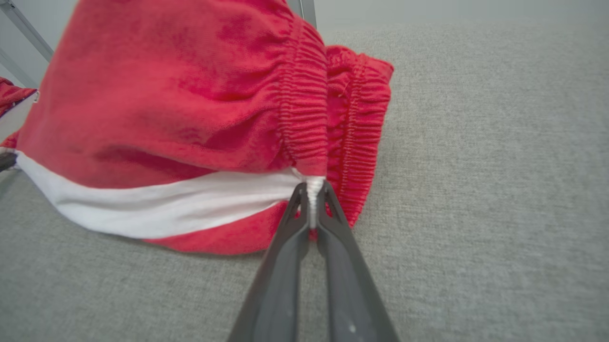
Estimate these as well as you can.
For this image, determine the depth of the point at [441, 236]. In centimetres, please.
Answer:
10.2
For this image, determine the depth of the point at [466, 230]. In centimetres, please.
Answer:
10.2
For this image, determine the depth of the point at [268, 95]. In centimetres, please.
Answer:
9.2
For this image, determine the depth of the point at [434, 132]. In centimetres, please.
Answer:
13.9
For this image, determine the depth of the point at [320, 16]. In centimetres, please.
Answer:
56.7
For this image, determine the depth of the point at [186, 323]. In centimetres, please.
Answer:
10.0
